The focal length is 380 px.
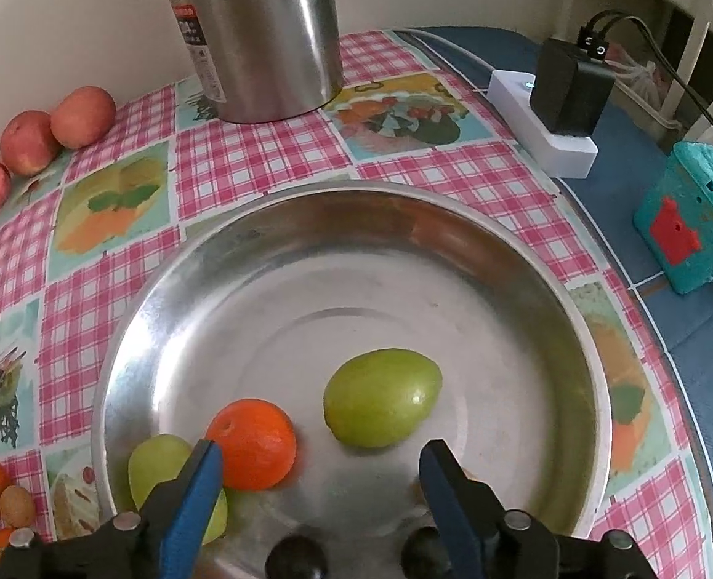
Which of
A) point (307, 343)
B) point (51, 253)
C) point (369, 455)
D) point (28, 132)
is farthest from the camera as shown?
point (28, 132)

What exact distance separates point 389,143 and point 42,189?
1.130 feet

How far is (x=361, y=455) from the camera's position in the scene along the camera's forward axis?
159mm

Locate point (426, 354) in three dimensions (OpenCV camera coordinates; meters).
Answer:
(0.035, 0.032, 0.183)

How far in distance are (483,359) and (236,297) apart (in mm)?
133

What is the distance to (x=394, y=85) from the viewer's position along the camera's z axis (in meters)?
0.311

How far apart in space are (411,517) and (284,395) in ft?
0.276

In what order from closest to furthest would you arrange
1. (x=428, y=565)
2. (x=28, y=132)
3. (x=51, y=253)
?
(x=428, y=565), (x=51, y=253), (x=28, y=132)

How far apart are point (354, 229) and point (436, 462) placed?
0.451ft

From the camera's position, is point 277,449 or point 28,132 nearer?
point 277,449

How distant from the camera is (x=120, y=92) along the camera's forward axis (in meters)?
0.335

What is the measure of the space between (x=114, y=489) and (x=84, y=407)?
0.075 metres

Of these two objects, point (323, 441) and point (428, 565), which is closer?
point (428, 565)

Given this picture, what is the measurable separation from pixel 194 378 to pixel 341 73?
0.282 m

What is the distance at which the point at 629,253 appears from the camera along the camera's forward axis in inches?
8.50

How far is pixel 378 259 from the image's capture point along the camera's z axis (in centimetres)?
20.6

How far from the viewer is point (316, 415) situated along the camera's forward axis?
6.67 inches

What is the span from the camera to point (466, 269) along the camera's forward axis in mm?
193

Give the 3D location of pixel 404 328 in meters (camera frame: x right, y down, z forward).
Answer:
(0.025, 0.020, 0.191)

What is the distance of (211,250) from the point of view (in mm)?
187

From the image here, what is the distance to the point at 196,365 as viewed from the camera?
18.1 centimetres

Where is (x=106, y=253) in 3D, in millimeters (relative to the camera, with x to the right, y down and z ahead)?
(-175, -32, 227)

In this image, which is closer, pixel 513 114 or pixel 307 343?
pixel 307 343
